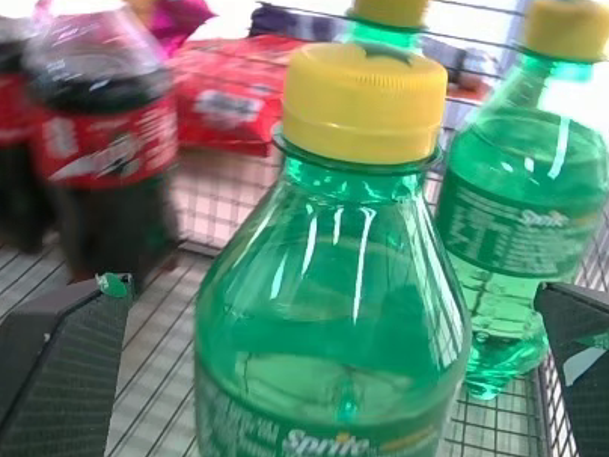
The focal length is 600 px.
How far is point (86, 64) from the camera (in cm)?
24.3
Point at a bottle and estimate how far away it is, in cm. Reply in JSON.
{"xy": [345, 429], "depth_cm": 11.4}
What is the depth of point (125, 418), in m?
0.247
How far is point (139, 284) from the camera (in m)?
0.303
